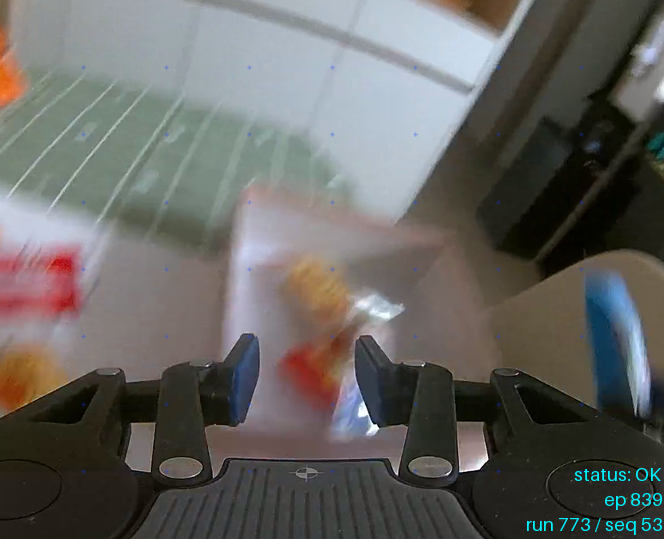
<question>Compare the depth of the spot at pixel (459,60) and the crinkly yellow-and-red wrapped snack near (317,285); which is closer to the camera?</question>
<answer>the crinkly yellow-and-red wrapped snack near (317,285)</answer>
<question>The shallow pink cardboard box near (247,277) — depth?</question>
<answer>13.6 inches</answer>
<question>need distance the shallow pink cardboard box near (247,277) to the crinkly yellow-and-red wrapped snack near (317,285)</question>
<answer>2.3 inches</answer>
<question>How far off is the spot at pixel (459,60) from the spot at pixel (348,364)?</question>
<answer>43.2 inches</answer>
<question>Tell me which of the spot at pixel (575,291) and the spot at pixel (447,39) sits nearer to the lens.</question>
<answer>the spot at pixel (575,291)</answer>
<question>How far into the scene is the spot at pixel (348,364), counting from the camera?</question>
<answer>11.5 inches</answer>
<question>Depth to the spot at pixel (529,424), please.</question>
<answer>2.8 inches</answer>
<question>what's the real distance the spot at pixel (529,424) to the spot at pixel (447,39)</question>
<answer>47.8 inches</answer>
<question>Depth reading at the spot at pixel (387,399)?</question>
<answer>4.0 inches</answer>
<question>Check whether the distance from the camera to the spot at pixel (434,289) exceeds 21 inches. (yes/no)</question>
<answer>no</answer>
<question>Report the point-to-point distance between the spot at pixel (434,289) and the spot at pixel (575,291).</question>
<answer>14.7 inches</answer>
